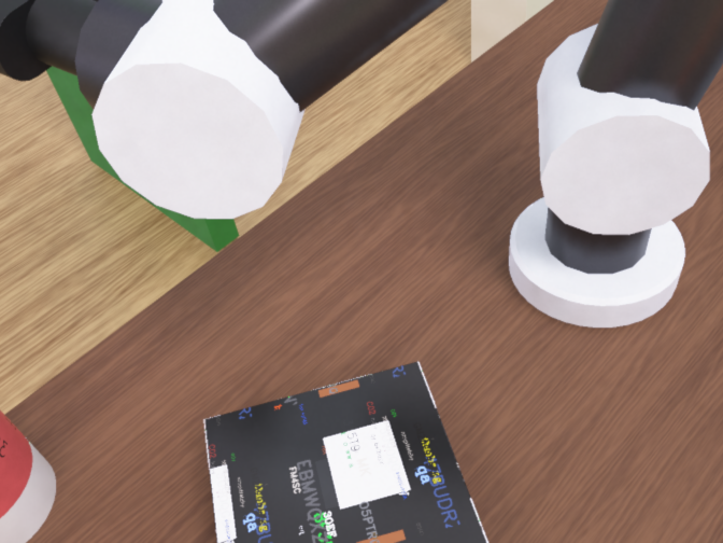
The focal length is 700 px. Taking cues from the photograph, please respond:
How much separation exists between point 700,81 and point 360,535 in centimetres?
33.9

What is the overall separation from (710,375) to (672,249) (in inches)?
4.01

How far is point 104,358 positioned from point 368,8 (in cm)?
40.5

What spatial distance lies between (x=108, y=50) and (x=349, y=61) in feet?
0.44

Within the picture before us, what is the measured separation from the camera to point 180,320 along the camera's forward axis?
2.054 feet

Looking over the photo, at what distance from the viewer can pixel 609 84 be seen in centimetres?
45.0

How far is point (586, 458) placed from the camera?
0.50m

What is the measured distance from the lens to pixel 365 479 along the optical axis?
43.9cm

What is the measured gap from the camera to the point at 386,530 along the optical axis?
0.42 metres

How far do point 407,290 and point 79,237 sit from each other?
1.30m

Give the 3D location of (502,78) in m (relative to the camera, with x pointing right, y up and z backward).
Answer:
(0.162, 0.222, -0.819)

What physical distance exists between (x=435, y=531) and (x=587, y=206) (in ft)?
0.78

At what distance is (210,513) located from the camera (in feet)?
1.64

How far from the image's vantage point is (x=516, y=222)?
613 mm

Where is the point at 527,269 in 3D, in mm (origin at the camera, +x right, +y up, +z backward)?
(133, 1, -575)

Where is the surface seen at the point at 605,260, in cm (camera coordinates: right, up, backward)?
(18.6, 0.9, -55.0)

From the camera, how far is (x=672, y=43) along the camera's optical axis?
0.41 meters

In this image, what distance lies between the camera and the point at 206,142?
0.36m
